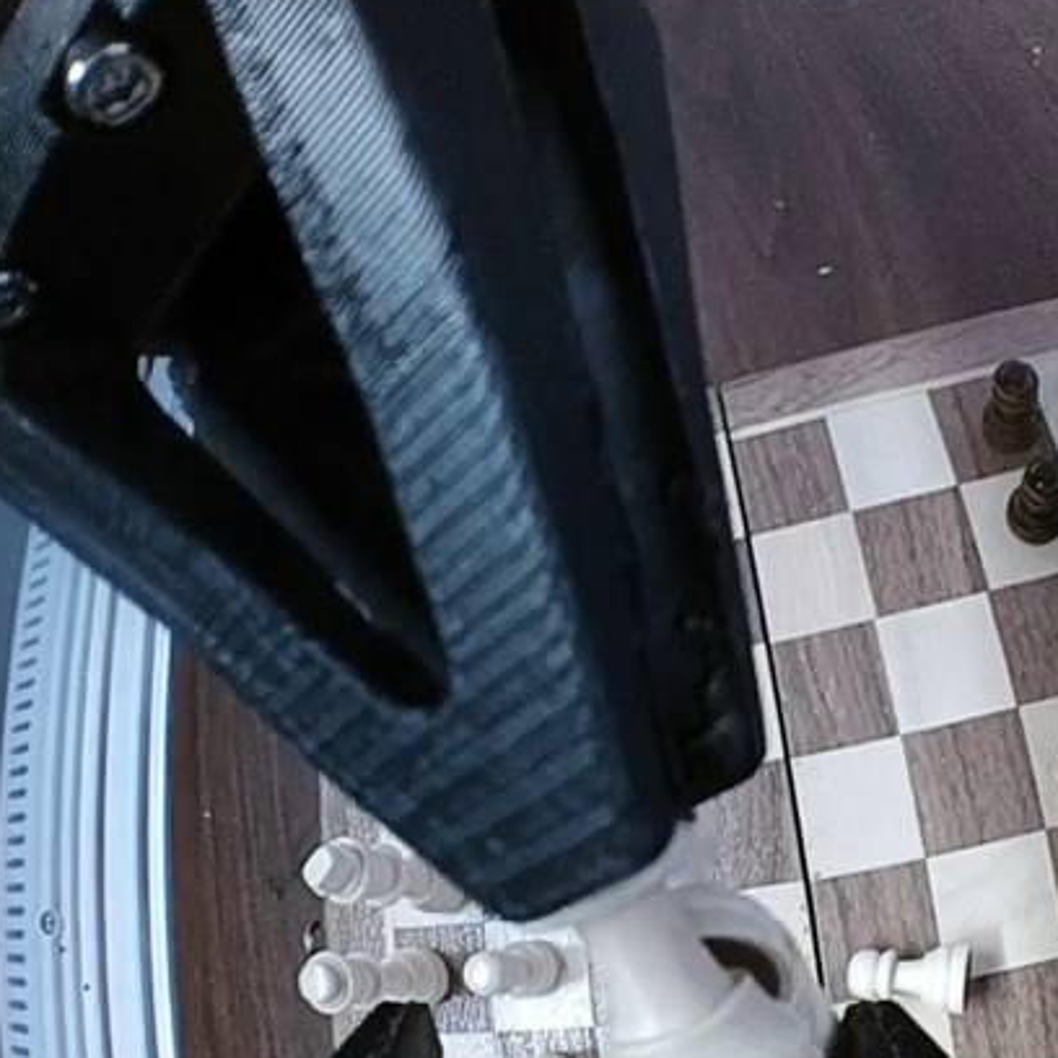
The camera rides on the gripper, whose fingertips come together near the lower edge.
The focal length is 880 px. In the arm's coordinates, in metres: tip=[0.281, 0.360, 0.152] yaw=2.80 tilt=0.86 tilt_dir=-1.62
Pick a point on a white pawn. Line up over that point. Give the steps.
White pawn: at (877, 976)
Where the gripper would land: (805, 980)
Gap right in the image: about 0.021 m
Gap up in the image: about 0.002 m
Image right, in the arm's axes = (cos(yaw), sin(yaw)) = (cos(2.80), sin(2.80)) = (-0.942, 0.335)
Image up, in the arm's axes = (-sin(yaw), cos(yaw)) = (-0.335, -0.942)
Move = gap right * image right + gap up * image up = 0.021 * (-0.942, 0.335) + 0.002 * (-0.335, -0.942) = (-0.020, 0.005) m
New position = tip + move = (0.281, 0.360) + (-0.020, 0.005) = (0.261, 0.365) m
Length of the move = sqrt((-0.020)^2 + 0.005^2) = 0.021 m
Already lined up (within 0.02 m)? 0.021 >= 0.02, so no
